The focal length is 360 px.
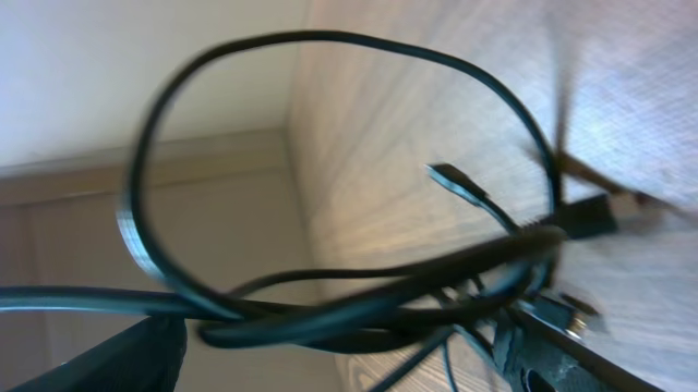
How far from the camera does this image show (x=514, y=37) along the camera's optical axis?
0.656ft

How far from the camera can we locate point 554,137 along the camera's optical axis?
18.8 cm

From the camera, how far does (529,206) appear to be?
8.36 inches

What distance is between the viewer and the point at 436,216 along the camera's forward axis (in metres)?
0.312

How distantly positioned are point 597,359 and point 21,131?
2.966ft

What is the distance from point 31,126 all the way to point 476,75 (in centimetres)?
80.6

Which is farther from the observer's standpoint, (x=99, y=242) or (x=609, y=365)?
(x=99, y=242)

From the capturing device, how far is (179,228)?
0.848m

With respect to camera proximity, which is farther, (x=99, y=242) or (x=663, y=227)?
(x=99, y=242)

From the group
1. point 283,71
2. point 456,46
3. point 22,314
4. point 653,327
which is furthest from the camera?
point 22,314

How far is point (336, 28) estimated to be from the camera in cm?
45.3

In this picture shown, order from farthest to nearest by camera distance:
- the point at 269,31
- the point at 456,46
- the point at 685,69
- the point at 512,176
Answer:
the point at 269,31 → the point at 456,46 → the point at 512,176 → the point at 685,69

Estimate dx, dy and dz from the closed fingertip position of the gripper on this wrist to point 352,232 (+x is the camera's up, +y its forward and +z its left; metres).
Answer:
(-0.023, 0.455, -0.012)

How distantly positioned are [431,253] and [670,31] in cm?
23.7

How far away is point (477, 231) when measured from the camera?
0.264 meters

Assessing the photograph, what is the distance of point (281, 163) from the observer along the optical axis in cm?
92.8

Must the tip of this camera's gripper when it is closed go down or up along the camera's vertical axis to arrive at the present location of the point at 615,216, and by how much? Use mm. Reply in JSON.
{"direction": "up", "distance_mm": 25}

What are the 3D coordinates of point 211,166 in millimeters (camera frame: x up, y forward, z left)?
(73, 887, 337)

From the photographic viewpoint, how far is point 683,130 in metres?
0.135

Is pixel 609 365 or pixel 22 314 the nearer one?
pixel 609 365

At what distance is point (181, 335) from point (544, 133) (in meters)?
0.196

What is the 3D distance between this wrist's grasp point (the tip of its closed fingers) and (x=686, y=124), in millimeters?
150

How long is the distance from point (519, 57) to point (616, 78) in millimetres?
57

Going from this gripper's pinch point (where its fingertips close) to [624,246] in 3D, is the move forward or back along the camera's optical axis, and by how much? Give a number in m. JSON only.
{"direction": "forward", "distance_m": 0.069}

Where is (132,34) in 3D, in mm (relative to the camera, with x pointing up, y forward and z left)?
(232, 504, 306)

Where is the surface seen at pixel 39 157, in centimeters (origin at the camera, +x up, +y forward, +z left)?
(8.4, 77.3, 67.4)

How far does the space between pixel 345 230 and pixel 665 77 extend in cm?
47.7
